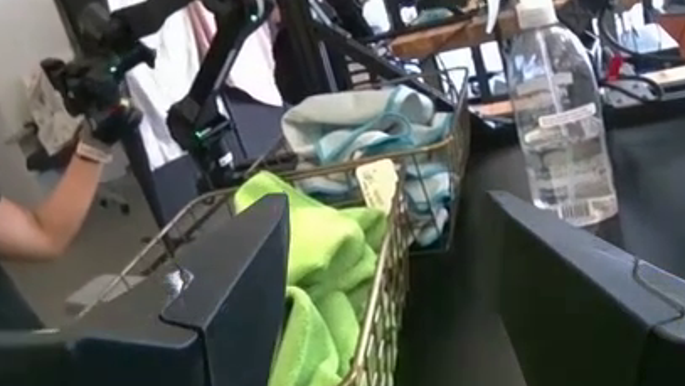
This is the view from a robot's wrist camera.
Relative to my gripper, is the bottle at [551, 117] on the left or the right?
A: left B: right
Answer: B
How far does the bottle at [551, 117] lie from the point of view of this shot?
A: 26.1 cm B: 49.8 cm C: 13.7 cm D: 95.0 cm
Answer: B
